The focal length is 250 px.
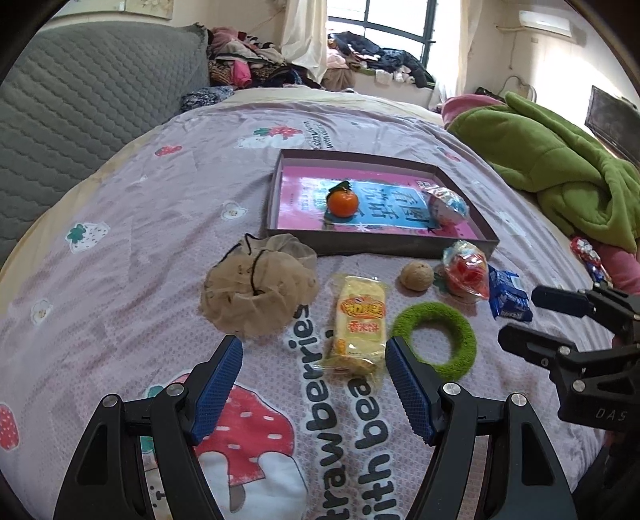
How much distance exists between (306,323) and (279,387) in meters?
0.06

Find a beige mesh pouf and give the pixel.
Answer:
(260, 284)

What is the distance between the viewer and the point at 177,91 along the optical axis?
80.5 centimetres

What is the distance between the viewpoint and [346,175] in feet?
1.27

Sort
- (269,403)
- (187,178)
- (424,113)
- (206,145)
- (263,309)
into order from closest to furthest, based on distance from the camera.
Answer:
(269,403), (263,309), (187,178), (206,145), (424,113)

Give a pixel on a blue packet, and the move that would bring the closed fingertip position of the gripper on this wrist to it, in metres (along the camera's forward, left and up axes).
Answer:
[508,298], offset (0.074, -0.205, 0.009)

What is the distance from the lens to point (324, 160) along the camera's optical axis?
397 mm

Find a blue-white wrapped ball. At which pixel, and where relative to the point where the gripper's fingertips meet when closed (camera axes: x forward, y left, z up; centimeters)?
[448,204], offset (15.0, -17.3, 12.6)

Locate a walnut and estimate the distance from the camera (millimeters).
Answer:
[417,275], 216 millimeters

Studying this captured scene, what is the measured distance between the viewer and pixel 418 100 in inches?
86.03

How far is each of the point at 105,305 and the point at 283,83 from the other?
75.49 inches

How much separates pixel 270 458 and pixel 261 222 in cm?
24.5

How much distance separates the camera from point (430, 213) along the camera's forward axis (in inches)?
12.30

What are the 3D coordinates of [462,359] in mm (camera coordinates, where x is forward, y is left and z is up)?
(155, -111, -65)

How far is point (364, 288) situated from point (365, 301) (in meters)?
0.01

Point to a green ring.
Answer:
[435, 344]

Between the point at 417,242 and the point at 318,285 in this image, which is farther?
the point at 417,242

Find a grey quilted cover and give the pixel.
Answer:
(80, 100)

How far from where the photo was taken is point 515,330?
0.349ft

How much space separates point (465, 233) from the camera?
0.31 meters

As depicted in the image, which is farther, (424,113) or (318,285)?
(424,113)

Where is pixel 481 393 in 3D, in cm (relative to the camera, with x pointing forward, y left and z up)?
(14.9, -13.4, -9.6)

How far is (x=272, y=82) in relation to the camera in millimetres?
1387
